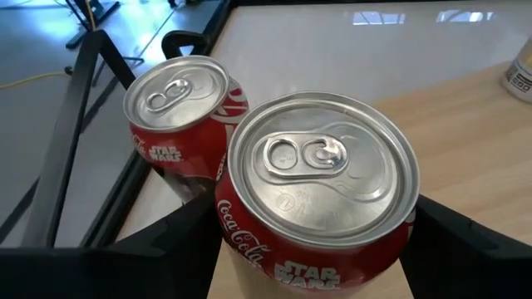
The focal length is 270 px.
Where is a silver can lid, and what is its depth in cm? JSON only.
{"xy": [174, 95], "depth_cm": 13.1}
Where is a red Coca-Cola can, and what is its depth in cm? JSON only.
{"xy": [318, 186], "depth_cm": 7.7}
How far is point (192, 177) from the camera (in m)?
0.139
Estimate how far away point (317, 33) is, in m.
0.438
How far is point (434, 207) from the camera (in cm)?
8.2
